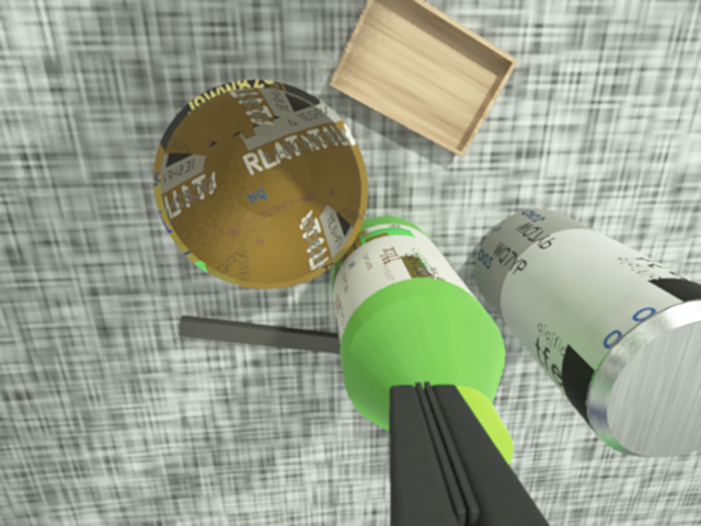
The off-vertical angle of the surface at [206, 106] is 17 degrees.
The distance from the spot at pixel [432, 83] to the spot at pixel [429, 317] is 129 millimeters.
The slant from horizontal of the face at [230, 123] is 52 degrees.
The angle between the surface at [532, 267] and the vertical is 0 degrees.
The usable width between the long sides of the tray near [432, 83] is 47 millimeters.
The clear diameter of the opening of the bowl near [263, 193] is 86 millimeters.
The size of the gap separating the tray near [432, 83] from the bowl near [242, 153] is 19 millimeters.
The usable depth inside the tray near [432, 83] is 8 millimeters.
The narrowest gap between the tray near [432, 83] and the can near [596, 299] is 46 millimeters.
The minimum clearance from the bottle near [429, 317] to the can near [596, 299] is 22 millimeters.
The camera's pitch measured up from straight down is 22 degrees.
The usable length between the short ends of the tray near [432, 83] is 72 millimeters.
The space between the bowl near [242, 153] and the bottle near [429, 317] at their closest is 5 millimeters.
